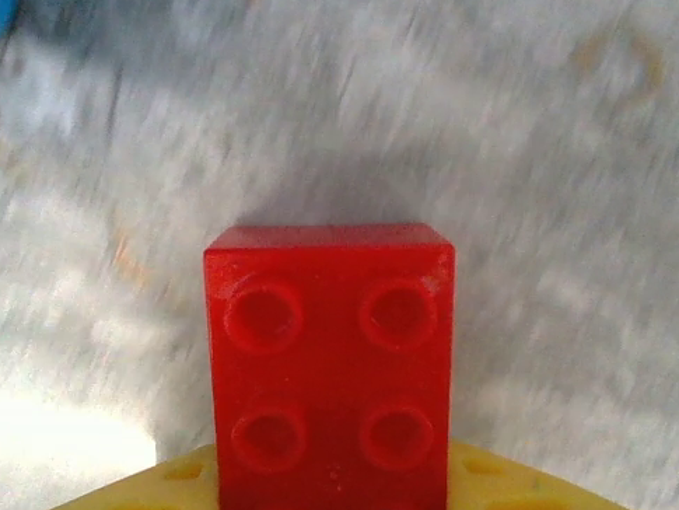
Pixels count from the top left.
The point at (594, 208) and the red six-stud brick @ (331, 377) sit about 5.2 centimeters from each other.
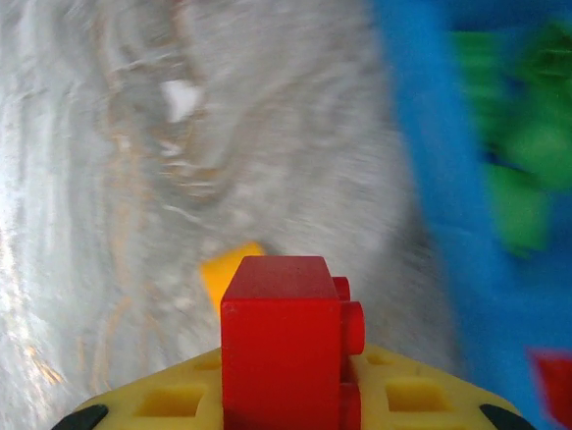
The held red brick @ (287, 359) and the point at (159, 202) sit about 14.9 centimeters from each other.
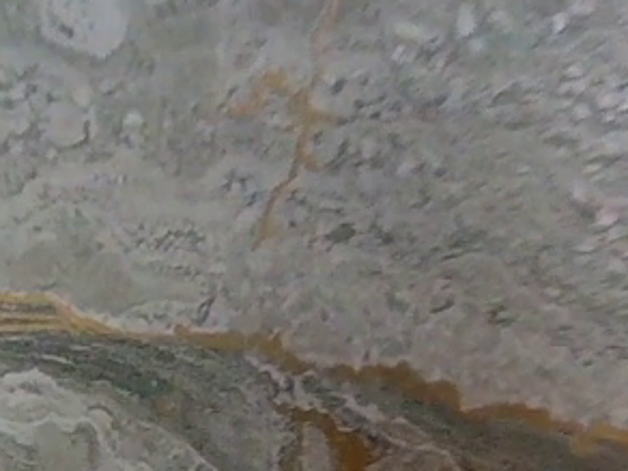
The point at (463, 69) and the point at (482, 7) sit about 0.7 centimeters from each other.
